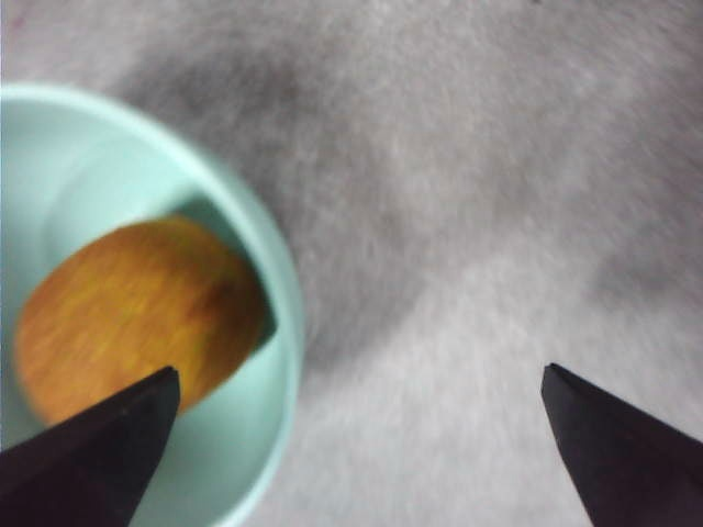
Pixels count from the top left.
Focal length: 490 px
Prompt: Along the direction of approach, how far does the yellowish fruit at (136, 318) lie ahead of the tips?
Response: 0.7 centimeters

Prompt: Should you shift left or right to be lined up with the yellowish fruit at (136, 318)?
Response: left

